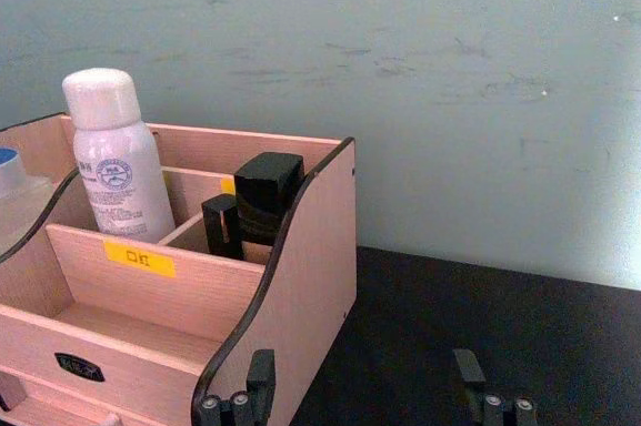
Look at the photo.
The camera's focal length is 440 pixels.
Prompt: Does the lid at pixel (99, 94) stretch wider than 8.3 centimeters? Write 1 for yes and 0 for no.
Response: 0

